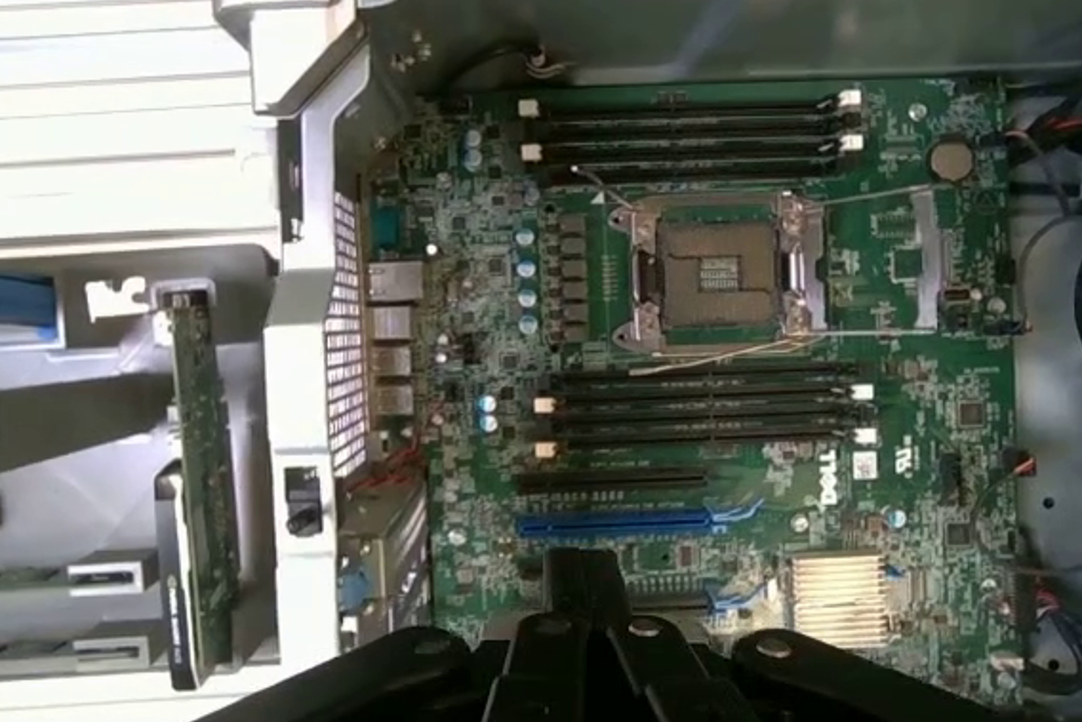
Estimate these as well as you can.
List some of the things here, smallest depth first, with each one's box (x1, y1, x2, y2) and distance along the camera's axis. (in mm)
blue plastic part: [337, 566, 370, 615], 237 mm
white plastic part: [84, 276, 150, 322], 253 mm
white plastic part: [840, 133, 865, 152], 337 mm
blue plastic part: [371, 206, 400, 251], 349 mm
blue plastic part: [516, 501, 762, 539], 352 mm
blue plastic part: [709, 585, 766, 613], 354 mm
silver heatsink: [792, 551, 890, 650], 355 mm
green motherboard: [364, 78, 1023, 705], 355 mm

